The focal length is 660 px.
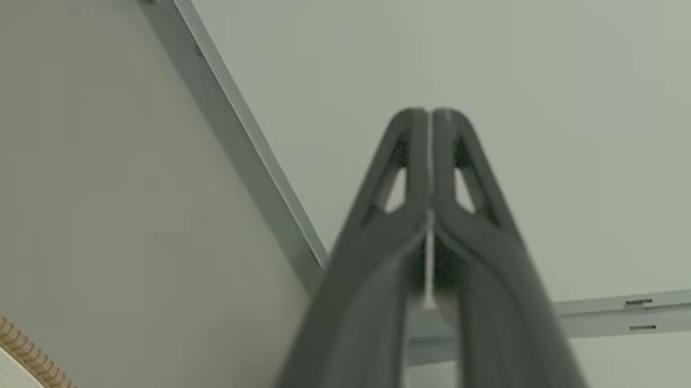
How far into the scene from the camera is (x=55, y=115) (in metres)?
0.646

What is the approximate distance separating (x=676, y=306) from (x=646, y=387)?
177mm

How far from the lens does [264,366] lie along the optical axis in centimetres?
91.5

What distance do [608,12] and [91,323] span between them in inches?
23.04

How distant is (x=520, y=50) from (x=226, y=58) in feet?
1.105

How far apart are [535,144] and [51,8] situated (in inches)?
20.96

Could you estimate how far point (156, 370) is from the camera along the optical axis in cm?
74.1

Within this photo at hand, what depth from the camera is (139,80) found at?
75.1cm

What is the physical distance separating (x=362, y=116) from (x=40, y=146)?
33.5cm

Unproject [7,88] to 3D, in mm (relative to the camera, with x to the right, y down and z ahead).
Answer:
(-300, -95, 600)

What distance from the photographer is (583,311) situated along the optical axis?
2.988 feet

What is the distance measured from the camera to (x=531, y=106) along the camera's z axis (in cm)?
70.1

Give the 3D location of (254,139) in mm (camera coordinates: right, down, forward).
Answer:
(-111, -71, 831)

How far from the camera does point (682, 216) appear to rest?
75.7 cm

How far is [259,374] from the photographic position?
2.960ft

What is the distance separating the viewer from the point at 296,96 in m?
0.769

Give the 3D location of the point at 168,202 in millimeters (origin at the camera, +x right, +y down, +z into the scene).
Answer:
(-199, 6, 780)

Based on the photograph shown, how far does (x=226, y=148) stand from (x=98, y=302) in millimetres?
282
